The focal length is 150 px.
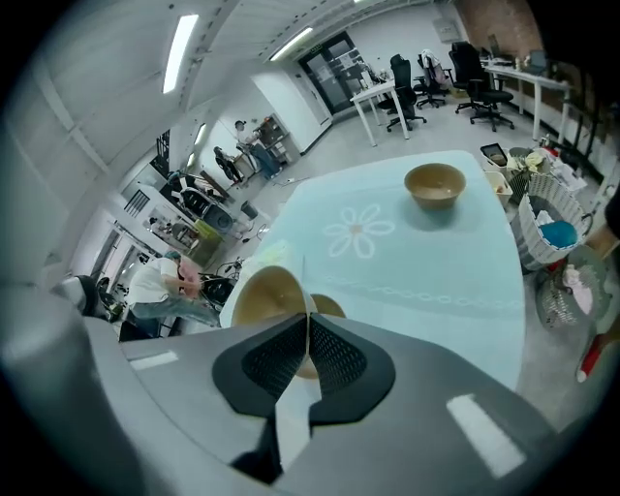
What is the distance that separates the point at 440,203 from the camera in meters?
0.193

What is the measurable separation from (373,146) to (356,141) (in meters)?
0.574

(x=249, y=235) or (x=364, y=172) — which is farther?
(x=249, y=235)

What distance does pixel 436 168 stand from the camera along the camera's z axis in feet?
0.739

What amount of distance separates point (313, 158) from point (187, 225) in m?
4.030

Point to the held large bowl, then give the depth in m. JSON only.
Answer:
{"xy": [264, 296], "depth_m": 0.132}

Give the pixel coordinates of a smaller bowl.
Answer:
[329,308]

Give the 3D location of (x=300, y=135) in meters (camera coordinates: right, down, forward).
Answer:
(-0.263, -2.775, 3.242)

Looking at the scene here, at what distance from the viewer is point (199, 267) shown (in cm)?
260.9

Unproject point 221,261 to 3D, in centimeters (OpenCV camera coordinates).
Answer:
(-158.1, 31.3, 233.3)

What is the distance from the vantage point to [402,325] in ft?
0.555

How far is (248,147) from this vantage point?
9.956 ft

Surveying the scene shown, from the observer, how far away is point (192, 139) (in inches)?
137.33

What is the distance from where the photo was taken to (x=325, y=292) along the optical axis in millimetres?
268

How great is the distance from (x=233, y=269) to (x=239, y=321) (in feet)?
6.587

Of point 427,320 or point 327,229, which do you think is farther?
point 327,229

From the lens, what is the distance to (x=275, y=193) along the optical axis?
2.768 m

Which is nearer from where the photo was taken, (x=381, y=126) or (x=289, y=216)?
(x=289, y=216)

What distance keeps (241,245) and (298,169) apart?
197.4 centimetres
